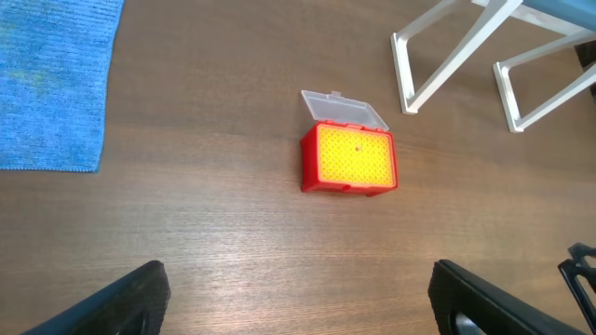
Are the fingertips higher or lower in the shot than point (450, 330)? higher
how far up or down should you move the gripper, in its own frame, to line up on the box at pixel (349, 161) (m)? down 0.100
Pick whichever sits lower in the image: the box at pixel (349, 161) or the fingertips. the fingertips
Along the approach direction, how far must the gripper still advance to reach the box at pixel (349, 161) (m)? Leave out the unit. 0.304
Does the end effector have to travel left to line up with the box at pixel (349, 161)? no
